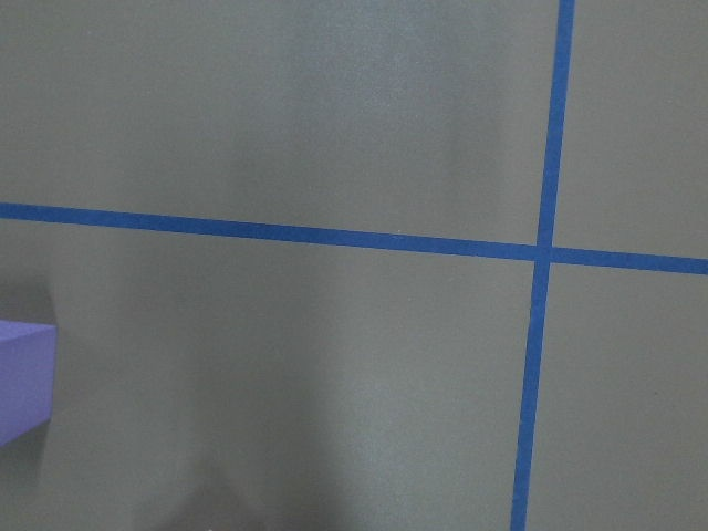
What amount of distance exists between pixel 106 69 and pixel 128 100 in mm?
24

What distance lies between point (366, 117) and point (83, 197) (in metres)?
0.19

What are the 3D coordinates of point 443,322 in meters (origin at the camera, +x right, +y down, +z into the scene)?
(0.057, 0.038, 0.330)

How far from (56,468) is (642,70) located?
45.7 centimetres

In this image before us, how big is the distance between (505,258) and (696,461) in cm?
18.4

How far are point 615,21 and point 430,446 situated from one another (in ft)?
0.98

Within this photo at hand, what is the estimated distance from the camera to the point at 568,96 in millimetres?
326

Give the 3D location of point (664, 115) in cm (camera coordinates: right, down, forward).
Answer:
(19.9, -9.5, 32.6)

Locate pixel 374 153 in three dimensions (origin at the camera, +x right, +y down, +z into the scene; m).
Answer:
(0.013, -0.071, 0.327)

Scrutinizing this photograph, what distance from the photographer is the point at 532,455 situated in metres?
0.33

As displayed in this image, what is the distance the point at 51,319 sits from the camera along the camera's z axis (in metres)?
0.33

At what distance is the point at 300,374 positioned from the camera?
13.01 inches

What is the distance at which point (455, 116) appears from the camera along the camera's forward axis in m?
0.33

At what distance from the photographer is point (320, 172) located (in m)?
0.33

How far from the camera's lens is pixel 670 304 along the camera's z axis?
0.33 metres

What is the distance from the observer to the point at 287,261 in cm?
32.9

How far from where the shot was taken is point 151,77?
0.33 meters

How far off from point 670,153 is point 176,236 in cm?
32.2
